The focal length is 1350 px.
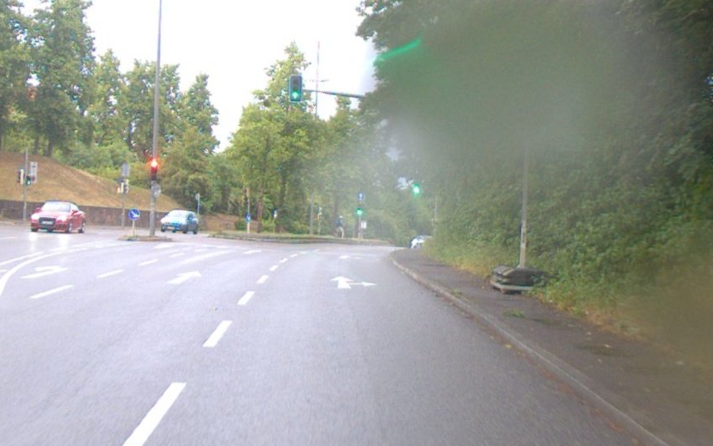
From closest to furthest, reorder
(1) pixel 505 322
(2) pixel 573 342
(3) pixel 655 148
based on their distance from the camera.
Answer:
1. (2) pixel 573 342
2. (1) pixel 505 322
3. (3) pixel 655 148

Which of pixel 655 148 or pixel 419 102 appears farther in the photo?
pixel 419 102

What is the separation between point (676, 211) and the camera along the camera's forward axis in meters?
17.8

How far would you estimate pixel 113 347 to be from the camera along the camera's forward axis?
13.4 metres

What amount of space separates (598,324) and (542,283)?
6154mm

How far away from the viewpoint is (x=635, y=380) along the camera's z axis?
1077 centimetres

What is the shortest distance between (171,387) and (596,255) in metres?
10.8

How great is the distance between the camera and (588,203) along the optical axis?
1999 cm

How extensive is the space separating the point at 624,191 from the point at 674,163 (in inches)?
28.0

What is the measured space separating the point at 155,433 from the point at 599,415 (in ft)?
10.5

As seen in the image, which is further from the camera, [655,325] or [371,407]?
[655,325]

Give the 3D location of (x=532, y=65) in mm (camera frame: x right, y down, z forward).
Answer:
(3028, -2585, 23174)

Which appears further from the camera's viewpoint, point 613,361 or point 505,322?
point 505,322

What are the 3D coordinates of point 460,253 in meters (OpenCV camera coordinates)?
(2.69, 0.75, 35.01)

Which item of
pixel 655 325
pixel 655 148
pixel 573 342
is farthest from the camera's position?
pixel 655 148

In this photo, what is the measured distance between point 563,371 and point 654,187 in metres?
7.10

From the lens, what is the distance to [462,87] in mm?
38967

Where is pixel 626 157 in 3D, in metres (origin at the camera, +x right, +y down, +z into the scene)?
(3.44, -0.80, 17.18)

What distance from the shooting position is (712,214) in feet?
53.0

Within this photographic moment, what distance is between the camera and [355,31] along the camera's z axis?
45667 millimetres

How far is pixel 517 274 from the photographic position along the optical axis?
73.8 ft

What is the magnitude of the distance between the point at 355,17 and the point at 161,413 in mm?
37199

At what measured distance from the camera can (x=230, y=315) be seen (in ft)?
57.9
